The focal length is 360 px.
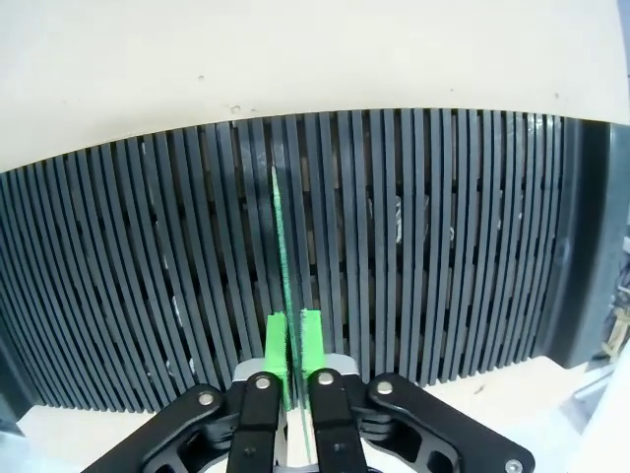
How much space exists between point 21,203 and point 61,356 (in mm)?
105

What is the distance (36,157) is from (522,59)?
0.31 meters

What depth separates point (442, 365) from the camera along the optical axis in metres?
0.22

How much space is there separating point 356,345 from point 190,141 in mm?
145

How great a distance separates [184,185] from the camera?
0.16 metres

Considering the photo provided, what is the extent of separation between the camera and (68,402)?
20.1 cm

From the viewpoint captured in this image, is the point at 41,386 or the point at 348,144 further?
the point at 41,386

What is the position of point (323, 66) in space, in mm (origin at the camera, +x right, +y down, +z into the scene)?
(3, -93, 171)

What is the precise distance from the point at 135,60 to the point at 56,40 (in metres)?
0.06

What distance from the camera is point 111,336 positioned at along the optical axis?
0.19 meters

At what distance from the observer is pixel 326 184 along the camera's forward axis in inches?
6.71

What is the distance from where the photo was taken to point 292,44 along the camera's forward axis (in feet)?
0.54

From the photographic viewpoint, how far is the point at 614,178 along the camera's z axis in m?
0.16

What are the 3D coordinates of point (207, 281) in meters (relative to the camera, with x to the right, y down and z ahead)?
(-0.059, 0.020, 0.182)

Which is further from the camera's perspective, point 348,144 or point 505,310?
point 505,310

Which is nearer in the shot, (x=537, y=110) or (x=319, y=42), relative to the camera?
(x=319, y=42)

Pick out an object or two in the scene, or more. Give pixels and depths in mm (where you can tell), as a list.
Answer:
- slotted rack [443, 246]: 188 mm
- BCB [283, 246]

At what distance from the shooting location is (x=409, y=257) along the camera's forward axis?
18.8 cm
